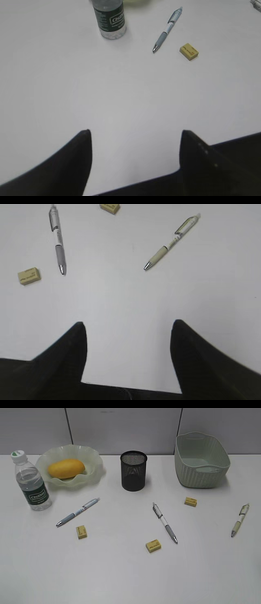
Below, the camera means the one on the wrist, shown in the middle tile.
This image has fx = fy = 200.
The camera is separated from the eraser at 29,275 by 14 inches.
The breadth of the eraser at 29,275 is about 1 inch.
